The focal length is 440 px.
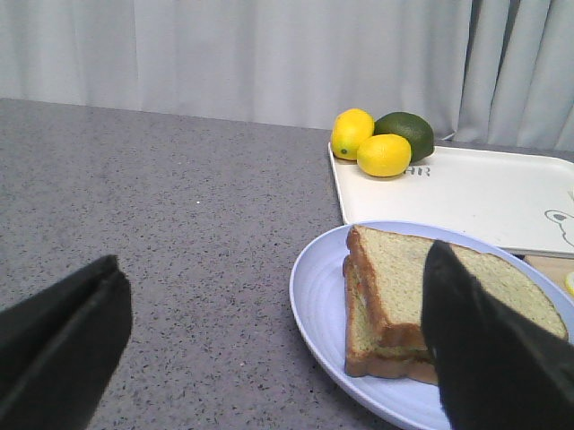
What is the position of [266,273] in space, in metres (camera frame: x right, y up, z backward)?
(-0.019, -0.070, -0.391)

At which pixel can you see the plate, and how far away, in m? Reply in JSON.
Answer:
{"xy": [323, 305], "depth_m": 0.355}

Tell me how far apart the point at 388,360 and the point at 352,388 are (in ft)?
0.146

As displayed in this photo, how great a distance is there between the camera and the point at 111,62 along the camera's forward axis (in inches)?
26.92

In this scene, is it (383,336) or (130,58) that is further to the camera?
(130,58)

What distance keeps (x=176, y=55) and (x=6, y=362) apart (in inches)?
26.52

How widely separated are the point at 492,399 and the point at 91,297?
0.243 feet

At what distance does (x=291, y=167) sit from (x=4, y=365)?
53.5 cm

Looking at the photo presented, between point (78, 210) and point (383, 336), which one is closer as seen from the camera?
point (383, 336)

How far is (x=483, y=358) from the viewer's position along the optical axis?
0.080 m

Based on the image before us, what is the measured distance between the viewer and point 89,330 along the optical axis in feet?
0.263

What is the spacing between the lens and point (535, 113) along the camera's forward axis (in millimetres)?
732

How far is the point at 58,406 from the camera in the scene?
0.073 m

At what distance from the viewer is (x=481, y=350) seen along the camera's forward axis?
0.265 ft

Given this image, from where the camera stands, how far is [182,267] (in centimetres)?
38.7

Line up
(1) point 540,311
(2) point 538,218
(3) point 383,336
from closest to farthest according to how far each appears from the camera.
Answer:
(3) point 383,336, (1) point 540,311, (2) point 538,218

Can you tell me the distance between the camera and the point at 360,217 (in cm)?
49.2

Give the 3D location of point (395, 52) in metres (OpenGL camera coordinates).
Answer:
(0.169, 0.223, -0.690)

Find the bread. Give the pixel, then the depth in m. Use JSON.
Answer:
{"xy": [404, 279], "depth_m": 0.313}
